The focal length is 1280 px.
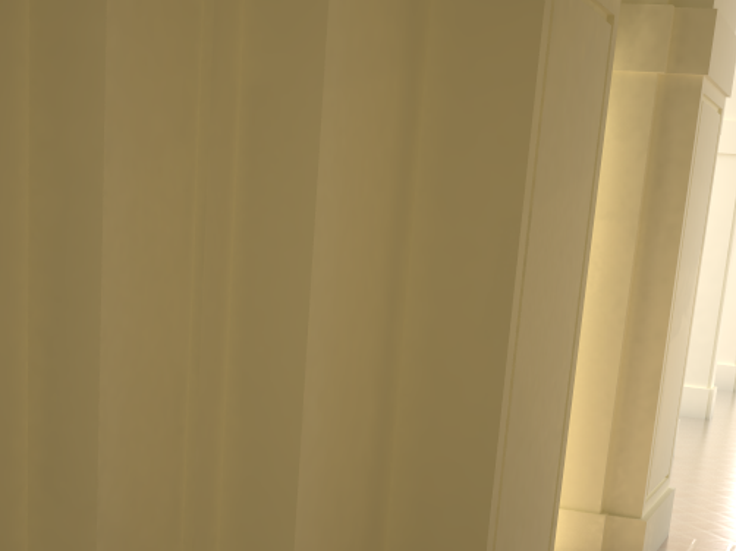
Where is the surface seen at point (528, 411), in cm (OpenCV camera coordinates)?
(71, 59, 572)

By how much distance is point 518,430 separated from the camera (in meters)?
5.58

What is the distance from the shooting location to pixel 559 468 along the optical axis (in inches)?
256

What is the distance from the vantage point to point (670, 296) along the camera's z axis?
31.0 feet

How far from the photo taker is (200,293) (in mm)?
4405

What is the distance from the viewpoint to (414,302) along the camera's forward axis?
213 inches

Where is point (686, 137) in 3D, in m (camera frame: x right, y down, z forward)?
(2.23, -0.94, 9.42)

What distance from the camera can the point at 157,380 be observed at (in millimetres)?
4232

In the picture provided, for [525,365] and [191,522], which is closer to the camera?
[191,522]

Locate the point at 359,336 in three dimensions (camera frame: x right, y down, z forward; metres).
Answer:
(-0.03, 0.23, 4.96)

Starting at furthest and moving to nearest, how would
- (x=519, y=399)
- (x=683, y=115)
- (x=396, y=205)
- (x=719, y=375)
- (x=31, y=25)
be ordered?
(x=719, y=375) > (x=683, y=115) > (x=519, y=399) > (x=396, y=205) > (x=31, y=25)

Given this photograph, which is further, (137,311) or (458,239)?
(458,239)

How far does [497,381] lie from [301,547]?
117 cm

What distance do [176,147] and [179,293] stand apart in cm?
46

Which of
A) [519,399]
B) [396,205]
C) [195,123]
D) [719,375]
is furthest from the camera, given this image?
[719,375]

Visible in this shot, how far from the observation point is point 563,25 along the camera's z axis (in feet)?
18.1

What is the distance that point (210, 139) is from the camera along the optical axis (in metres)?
4.38

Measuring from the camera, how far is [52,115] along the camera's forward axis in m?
3.93

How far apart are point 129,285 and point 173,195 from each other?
1.22ft

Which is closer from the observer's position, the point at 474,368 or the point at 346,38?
the point at 346,38

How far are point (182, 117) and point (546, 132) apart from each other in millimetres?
1743

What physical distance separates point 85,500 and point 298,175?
1.32 m

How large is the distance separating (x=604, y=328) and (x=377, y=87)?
5.04m
